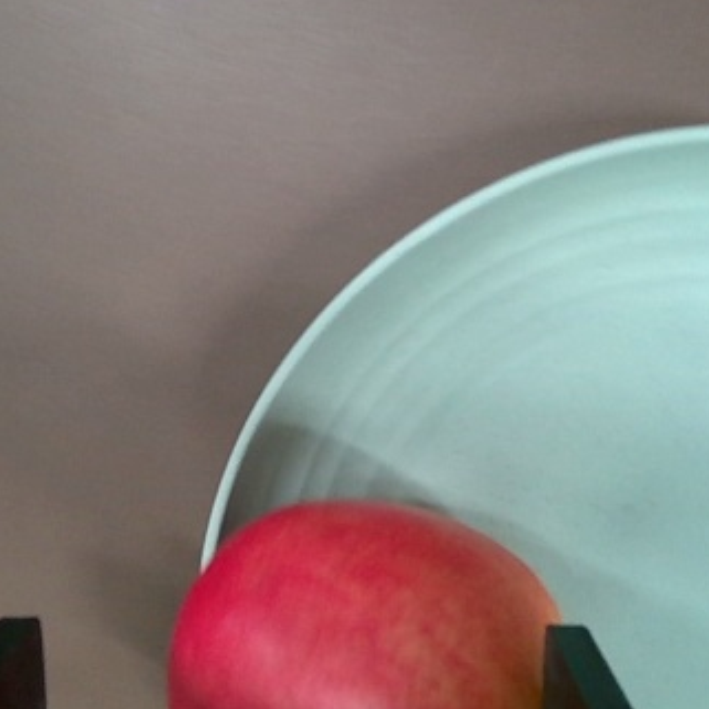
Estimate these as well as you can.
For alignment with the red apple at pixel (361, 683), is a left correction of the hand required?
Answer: no
